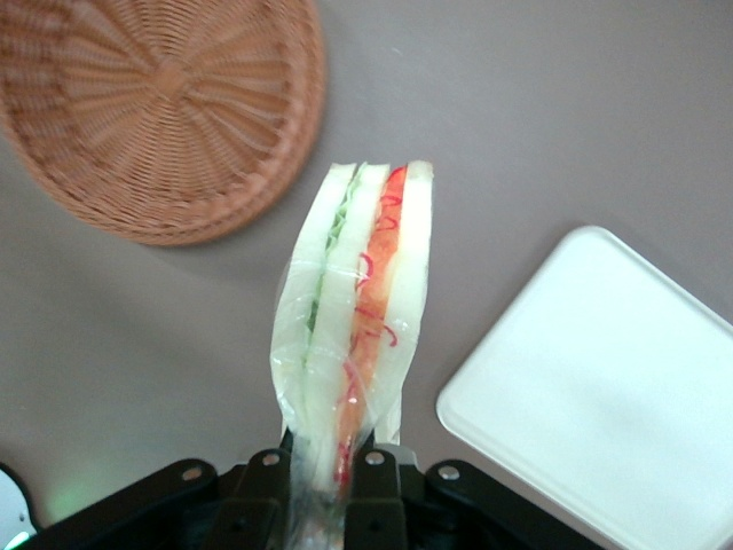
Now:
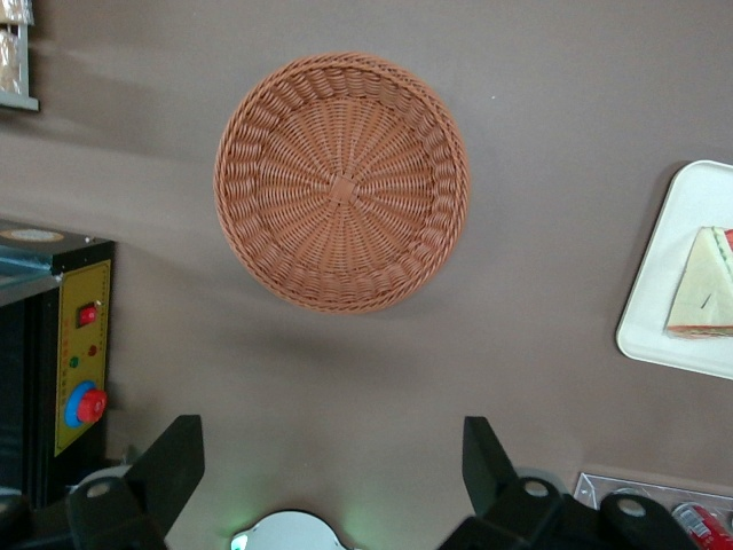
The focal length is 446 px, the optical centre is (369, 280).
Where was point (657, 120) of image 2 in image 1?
[570, 161]
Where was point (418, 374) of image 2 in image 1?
[196, 348]
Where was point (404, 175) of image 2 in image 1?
[252, 96]
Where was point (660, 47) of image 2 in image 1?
[601, 76]
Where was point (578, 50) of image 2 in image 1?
[512, 37]
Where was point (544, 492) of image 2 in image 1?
on the gripper
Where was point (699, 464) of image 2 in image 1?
out of view
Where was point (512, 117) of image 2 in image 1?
[408, 83]
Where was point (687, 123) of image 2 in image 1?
[601, 178]
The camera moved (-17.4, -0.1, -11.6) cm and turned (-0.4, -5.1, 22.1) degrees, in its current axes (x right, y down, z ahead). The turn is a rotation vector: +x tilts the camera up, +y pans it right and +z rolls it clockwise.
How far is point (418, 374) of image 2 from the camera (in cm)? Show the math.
In image 1: (196, 348)
Lens distortion: small
Without the rotation = (196, 348) rotated by (0.4, 5.1, -22.1) degrees = (276, 394)
Parallax in x = 276 - 418 = -142 px
Pixels from centre = 276 - 369 = -93 px
Depth = (focal length * move right - pixels from centre * move ahead) / parallax = (446 * (-17.4) - (-93) * (-11.6)) / (-142) = (-7760.4 - 1078.8) / (-142) = -8839.2 / (-142) = 62.2 cm
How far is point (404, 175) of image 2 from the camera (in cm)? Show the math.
In image 1: (252, 96)
Lens distortion: small
Without the rotation = (252, 96) rotated by (0.4, 5.1, -22.1) degrees = (233, 146)
Parallax in x = 233 - 404 = -171 px
Pixels from centre = 233 - 369 = -136 px
Depth = (focal length * move right - pixels from centre * move ahead) / parallax = (446 * (-17.4) - (-136) * (-11.6)) / (-171) = (-7760.4 - 1577.6) / (-171) = -9338 / (-171) = 54.6 cm
